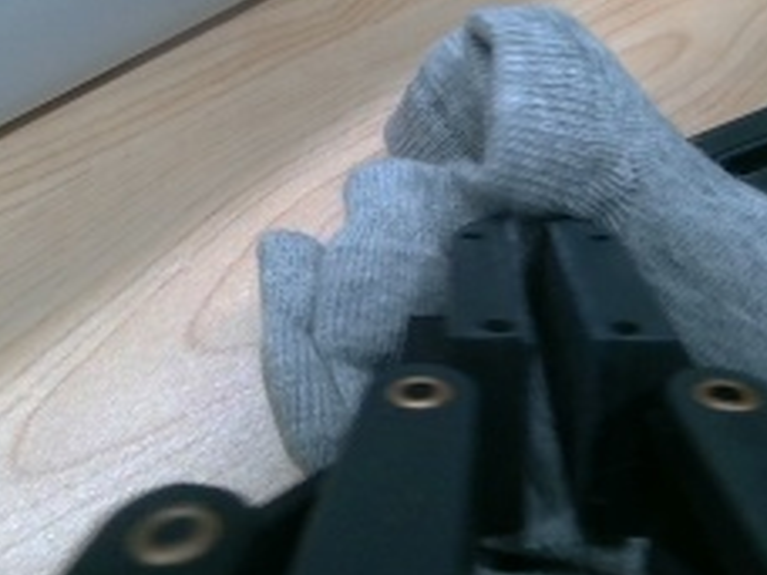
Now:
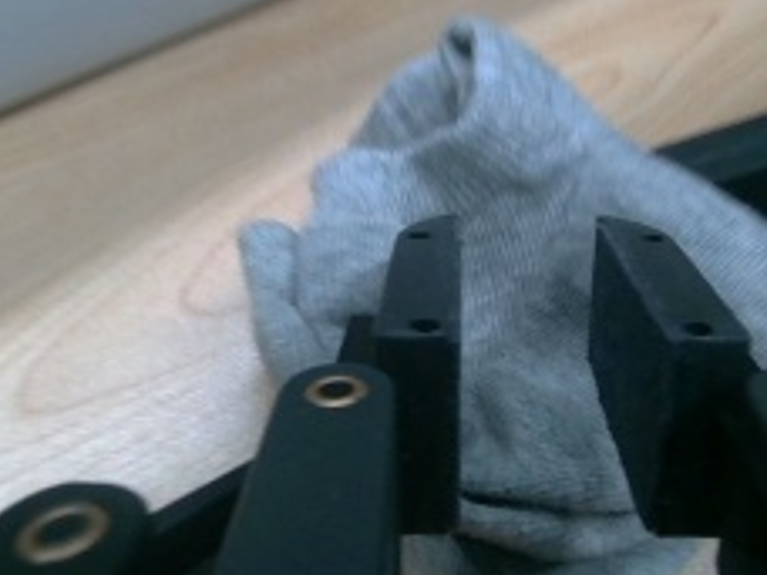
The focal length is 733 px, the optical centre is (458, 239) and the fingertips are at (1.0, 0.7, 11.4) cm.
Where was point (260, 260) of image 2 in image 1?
[280, 278]
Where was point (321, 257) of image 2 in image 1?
[346, 283]
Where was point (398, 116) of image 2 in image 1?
[434, 108]
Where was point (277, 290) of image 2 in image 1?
[293, 317]
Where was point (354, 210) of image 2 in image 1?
[390, 231]
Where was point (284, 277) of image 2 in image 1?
[303, 300]
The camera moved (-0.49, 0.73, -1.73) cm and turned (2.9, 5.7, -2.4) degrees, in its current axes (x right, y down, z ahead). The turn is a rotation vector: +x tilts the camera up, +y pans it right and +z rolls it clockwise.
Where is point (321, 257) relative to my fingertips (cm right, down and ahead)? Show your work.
Match in image 1: (346, 283)
Lens distortion: small
Corrected for the turn = (346, 283) rotated by (-2.9, -5.7, 2.4) degrees = (267, 315)
Shift in y = 315 - 257 = 58 px
Pixels from centre = 315 - 239 = 76 px
Depth = (focal length * move down - pixels from centre * move ahead) / shift = (733 * 0.73 - 76 * (-1.73)) / 58 = (535.09 - (-131.48)) / 58 = 666.57 / 58 = 11.5 cm
Right of the camera = (x - centre x) * depth / focal length = (321 - 458) * 11.5 / 733 = -2.1 cm
Down from the camera = (y - centre y) * depth / focal length = (257 - 239) * 11.5 / 733 = 0.3 cm
From the fingertips = (right, down, depth) - fingertips = (-2.1, 0.3, 11.5) - (1.0, 0.7, 11.4) = (-3.1, -0.4, 0.1) cm
Would closing now pinch that exact spot? maybe
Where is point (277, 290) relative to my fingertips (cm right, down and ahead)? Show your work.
Match in image 1: (293, 317)
Lens distortion: small
Corrected for the turn = (293, 317) rotated by (-2.9, -5.7, 2.4) degrees = (209, 349)
Shift in x = 209 - 277 = -68 px
Pixels from centre = 209 - 458 = -249 px
Depth = (focal length * move right - pixels from centre * move ahead) / shift = (733 * (-0.49) - (-249) * (-1.73)) / (-68) = (-359.17 - 430.77) / (-68) = -789.94 / (-68) = 11.6 cm
Right of the camera = (x - centre x) * depth / focal length = (277 - 458) * 11.6 / 733 = -2.9 cm
Down from the camera = (y - centre y) * depth / focal length = (290 - 239) * 11.6 / 733 = 0.8 cm
From the fingertips = (right, down, depth) - fingertips = (-2.9, 0.8, 11.6) - (1.0, 0.7, 11.4) = (-3.9, 0.1, 0.2) cm
Would closing now pinch that exact spot? maybe
